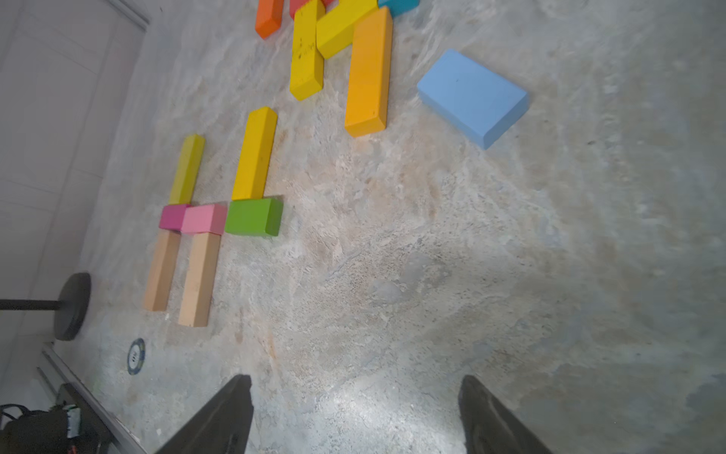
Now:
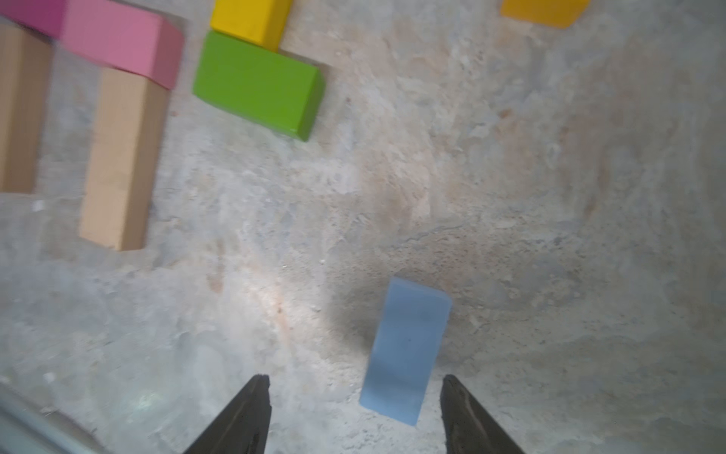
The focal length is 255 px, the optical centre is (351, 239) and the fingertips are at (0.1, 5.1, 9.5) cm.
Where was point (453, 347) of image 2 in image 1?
[375, 342]
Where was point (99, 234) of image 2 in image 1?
[185, 320]
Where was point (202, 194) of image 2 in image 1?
[233, 283]
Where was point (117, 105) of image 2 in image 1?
[197, 249]
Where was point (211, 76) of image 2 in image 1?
[231, 221]
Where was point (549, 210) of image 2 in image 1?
[408, 223]
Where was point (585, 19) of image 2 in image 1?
[394, 120]
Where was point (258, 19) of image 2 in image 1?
[248, 187]
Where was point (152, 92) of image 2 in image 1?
[211, 238]
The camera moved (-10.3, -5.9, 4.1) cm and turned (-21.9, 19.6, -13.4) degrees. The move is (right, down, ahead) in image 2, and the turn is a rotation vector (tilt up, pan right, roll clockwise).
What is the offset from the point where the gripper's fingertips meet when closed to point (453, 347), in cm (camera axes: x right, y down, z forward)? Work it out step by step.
Match in image 1: (375, 342)
Lens distortion: small
Without the rotation = (375, 342) rotated by (21.9, -19.6, 13.4) degrees = (275, 234)
Shift in x = 275 - 453 = -178 px
Pixels from centre = 275 - 351 = -76 px
Depth = (focal length * move right - pixels from centre * move ahead) / shift = (255 * (-10.3) - (-76) * 4.1) / (-178) = (-2626.5 - (-311.6)) / (-178) = -2314.9 / (-178) = 13.0 cm
Right of the camera: about 5.2 cm
Down from the camera: about 5.1 cm
Offset = (right, down, depth) - fingertips = (5.2, 5.1, 13.0) - (0.1, 5.1, 9.5) = (5.1, 0.0, 3.5) cm
Between the fingers? no
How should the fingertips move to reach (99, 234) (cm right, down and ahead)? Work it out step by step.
Match in image 1: (185, 320)
Lens distortion: small
Without the rotation = (185, 320) rotated by (21.9, -19.6, 13.4) degrees = (15, 164)
Shift in x = 15 - 99 = -84 px
Pixels from centre = 15 - 351 = -336 px
Depth = (focal length * move right - pixels from centre * move ahead) / shift = (255 * (-10.3) - (-336) * 4.1) / (-84) = (-2626.5 - (-1377.6)) / (-84) = -1248.9 / (-84) = 14.9 cm
Right of the camera = (x - centre x) * depth / focal length = (99 - 351) * 14.9 / 255 = -14.7 cm
Down from the camera = (y - centre y) * depth / focal length = (234 - 239) * 14.9 / 255 = -0.3 cm
Offset = (right, down, depth) - fingertips = (-14.7, -0.3, 14.9) - (0.1, 5.1, 9.5) = (-14.8, -5.4, 5.4) cm
Between the fingers? no
